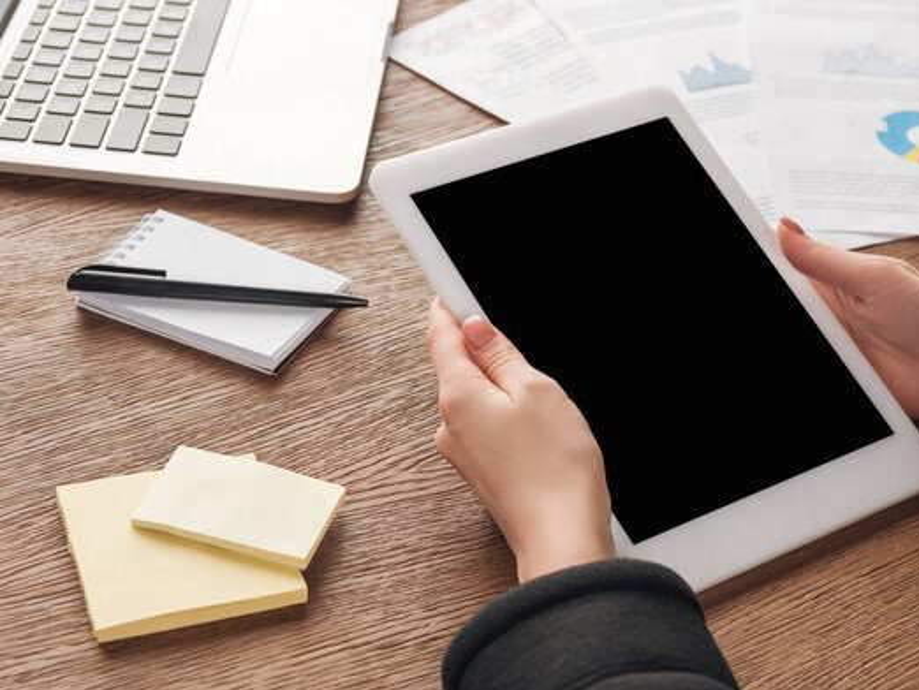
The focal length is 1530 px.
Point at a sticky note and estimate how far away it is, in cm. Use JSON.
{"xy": [159, 567], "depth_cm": 59.8}
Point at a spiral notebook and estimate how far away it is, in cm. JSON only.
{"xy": [217, 266], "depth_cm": 70.0}
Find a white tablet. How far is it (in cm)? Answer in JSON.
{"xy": [661, 326], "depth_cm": 65.7}
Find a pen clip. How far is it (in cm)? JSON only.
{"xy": [113, 273], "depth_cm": 68.3}
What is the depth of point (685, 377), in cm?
64.9
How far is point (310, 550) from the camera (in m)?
0.605
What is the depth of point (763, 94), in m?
0.846
